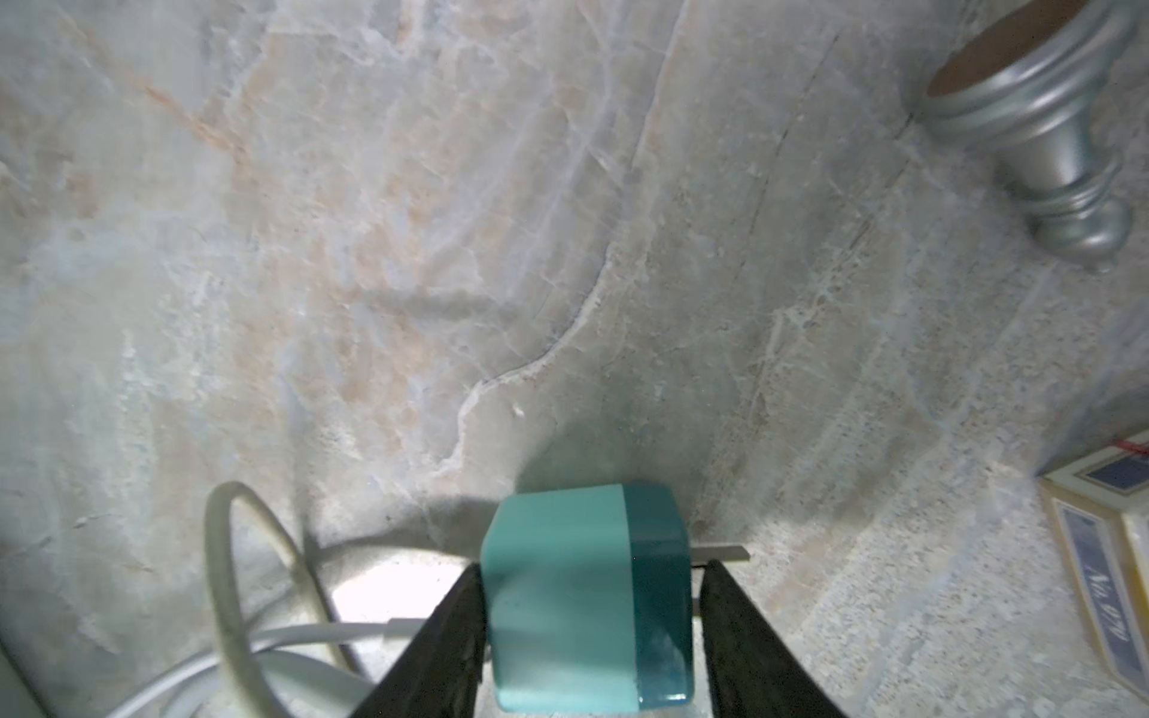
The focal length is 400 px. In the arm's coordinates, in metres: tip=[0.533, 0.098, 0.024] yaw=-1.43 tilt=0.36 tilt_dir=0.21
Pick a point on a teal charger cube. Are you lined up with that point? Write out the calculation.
Teal charger cube: pixel (561, 591)
Where the gripper would land: (587, 585)
Offset right in the picture ≈ -0.005 m
Offset up in the picture ≈ 0.007 m
Picture right, in the arm's axes = (cos(yaw), sin(yaw)) = (cos(-1.43), sin(-1.43)) = (0.140, -0.990)
Picture up, in the arm's axes = (-sin(yaw), cos(yaw)) = (0.990, 0.140)
Move = offset right * picture right + offset up * picture up = -0.005 * (0.140, -0.990) + 0.007 * (0.990, 0.140) = (0.006, 0.006) m
Goal = tip + move = (0.533, 0.098) + (0.006, 0.006) = (0.539, 0.104) m
Distance to move = sqrt(0.006^2 + 0.006^2) = 0.008 m
Lined up (within 0.02 m)? 0.008 < 0.02, so yes
